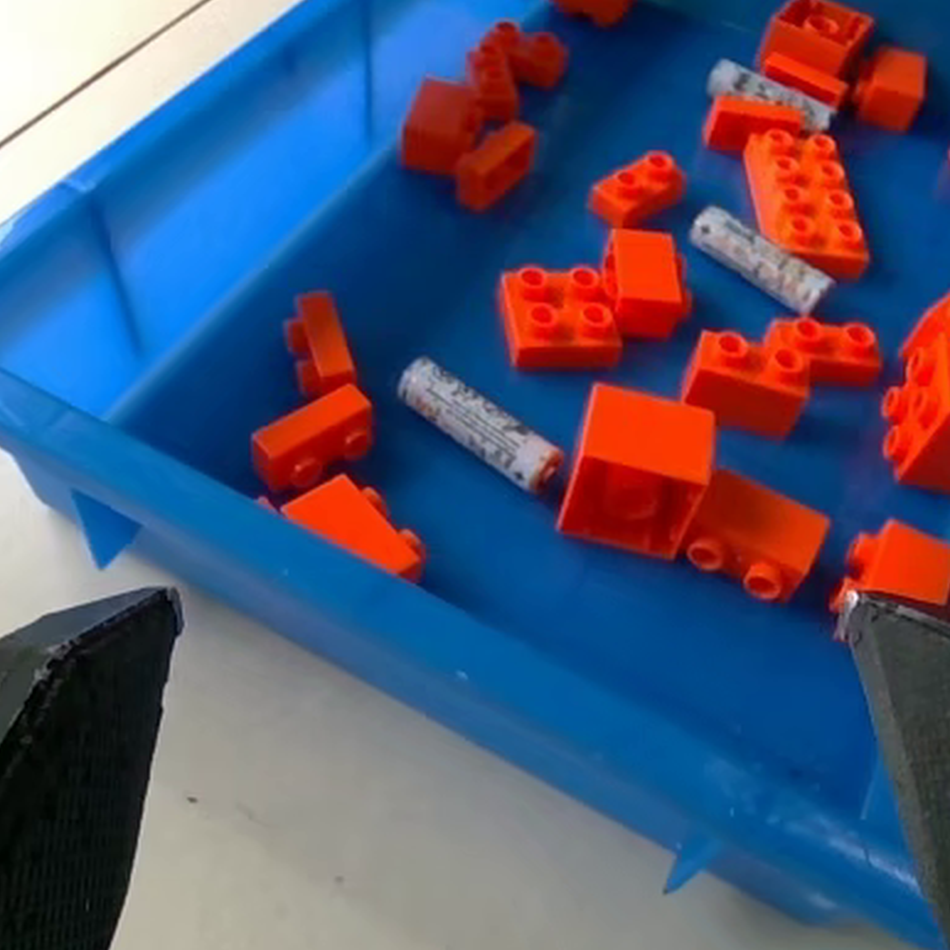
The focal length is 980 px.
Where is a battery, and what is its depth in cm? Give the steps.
Pixel: (488, 431)
Edge pixels: (405, 374), (552, 477)
Apparent size = √((552 - 405)² + (477 - 374)²) = 179 px
Physical size ≈ 4.6 cm
Depth = focal length × physical size / apparent size = 980 × 4.6 / 179 = 25.2 cm
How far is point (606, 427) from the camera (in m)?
0.222
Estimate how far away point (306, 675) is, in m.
0.217
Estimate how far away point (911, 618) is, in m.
0.093
